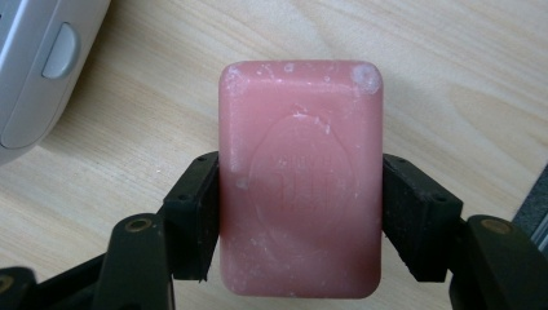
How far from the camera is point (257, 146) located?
0.267 ft

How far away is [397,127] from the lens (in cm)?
13.5

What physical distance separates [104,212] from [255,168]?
110 millimetres

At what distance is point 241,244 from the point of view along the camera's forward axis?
8.4 centimetres

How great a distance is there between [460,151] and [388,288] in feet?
0.25

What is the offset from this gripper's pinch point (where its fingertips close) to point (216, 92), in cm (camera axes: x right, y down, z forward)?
(-3.7, -3.7, 2.6)

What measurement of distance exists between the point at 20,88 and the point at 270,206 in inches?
3.74

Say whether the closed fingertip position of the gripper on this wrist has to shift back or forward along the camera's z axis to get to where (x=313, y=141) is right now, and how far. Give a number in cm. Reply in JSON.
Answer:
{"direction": "back", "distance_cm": 3.2}

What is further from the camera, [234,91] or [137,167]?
[137,167]

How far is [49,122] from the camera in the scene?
0.385 feet

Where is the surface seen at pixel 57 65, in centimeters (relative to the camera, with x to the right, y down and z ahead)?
(-7.8, -3.2, 10.0)

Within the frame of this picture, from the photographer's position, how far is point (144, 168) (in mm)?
144

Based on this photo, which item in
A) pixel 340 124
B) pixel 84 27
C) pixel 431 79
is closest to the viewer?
pixel 340 124

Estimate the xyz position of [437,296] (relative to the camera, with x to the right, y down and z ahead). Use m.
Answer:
(0.083, 0.072, 0.142)

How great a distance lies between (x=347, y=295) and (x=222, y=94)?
0.231 feet

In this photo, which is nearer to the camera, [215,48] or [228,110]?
[228,110]

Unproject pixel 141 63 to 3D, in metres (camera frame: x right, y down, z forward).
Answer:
(-0.066, -0.045, 0.139)

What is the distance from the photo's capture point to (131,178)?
14.5cm

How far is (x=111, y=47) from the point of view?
139 millimetres

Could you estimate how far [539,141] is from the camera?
0.13m

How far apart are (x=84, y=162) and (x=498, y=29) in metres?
0.21

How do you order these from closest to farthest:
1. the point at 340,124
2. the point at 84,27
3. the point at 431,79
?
1. the point at 340,124
2. the point at 84,27
3. the point at 431,79

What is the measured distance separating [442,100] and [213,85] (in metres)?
0.11

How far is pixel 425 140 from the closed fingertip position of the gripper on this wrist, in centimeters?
7.0

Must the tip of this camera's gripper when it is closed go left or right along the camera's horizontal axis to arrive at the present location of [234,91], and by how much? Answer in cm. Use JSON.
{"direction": "left", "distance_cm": 2.0}

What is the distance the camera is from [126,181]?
0.14m
